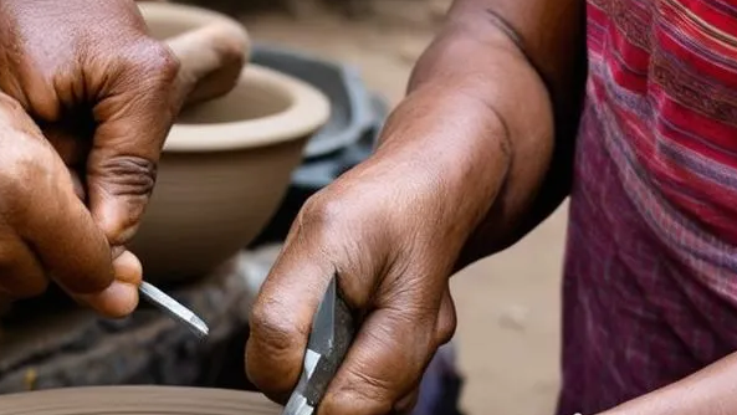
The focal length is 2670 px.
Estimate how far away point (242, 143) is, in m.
1.51
